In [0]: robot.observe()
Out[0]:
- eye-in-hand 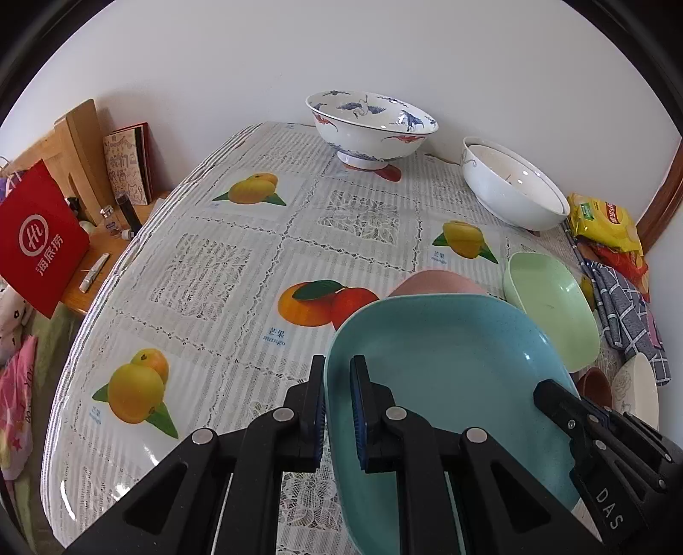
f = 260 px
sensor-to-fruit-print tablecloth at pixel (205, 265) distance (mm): 213
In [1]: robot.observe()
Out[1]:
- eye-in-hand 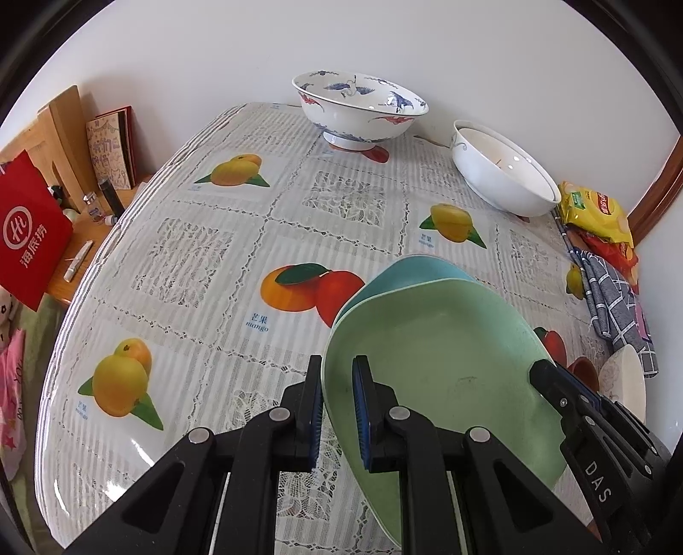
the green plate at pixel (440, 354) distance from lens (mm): 141
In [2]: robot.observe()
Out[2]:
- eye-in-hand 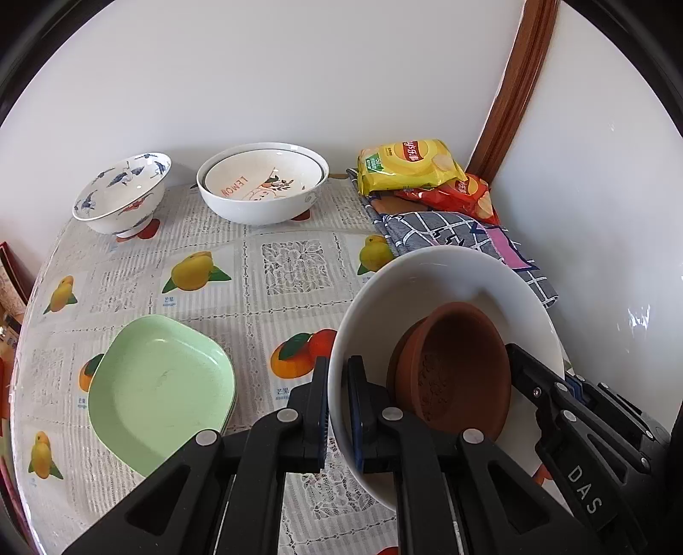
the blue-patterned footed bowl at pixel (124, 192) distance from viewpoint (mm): 320
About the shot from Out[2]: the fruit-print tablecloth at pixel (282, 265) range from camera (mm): 321
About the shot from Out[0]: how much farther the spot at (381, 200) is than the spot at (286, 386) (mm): 119
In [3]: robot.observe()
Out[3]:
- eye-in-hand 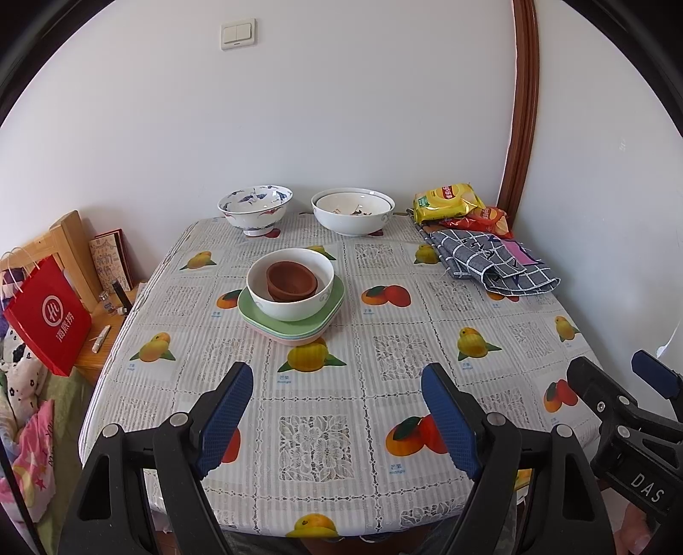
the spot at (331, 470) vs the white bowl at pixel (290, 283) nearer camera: spot at (331, 470)
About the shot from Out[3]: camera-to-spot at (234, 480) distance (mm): 211
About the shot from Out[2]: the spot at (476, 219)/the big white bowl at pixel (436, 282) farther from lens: spot at (476, 219)
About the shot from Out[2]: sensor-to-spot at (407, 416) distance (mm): 76
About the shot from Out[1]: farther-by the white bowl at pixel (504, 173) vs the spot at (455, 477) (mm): 174
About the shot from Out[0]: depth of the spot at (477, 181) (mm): 284
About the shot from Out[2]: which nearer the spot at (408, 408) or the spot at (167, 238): spot at (408, 408)
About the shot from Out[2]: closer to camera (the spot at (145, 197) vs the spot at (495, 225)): spot at (145, 197)
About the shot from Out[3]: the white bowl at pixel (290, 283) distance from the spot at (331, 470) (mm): 250
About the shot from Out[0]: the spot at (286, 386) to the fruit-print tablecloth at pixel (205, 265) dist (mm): 129
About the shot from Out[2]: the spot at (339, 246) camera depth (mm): 354
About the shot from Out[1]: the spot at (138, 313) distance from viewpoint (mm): 164
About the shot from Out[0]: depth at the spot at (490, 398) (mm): 131
